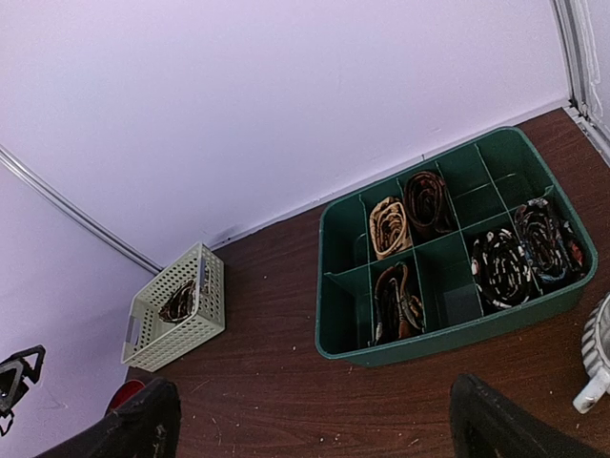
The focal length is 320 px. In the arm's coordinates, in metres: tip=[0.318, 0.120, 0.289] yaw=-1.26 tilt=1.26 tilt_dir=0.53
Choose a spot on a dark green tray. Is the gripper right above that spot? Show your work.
Dark green tray: pixel (419, 339)
Where the gripper would land: (472, 437)
Gap right in the picture ≈ -0.015 m
Gap up in the picture ≈ 0.096 m
Picture right, in the arm's axes = (cos(yaw), sin(yaw)) = (cos(-1.26), sin(-1.26)) = (0.306, -0.952)
Picture up, in the arm's axes = (-sin(yaw), cos(yaw)) = (0.952, 0.306)
Move = gap right · picture right + gap up · picture up = -0.015 · (0.306, -0.952) + 0.096 · (0.952, 0.306) = (0.087, 0.044) m
New position = tip + move = (0.318, 0.120) + (0.087, 0.044) = (0.405, 0.164) m
Length of the move = √(0.087² + 0.044²) = 0.097 m
Lined up (within 0.02 m)? 0.097 ≥ 0.02, so no
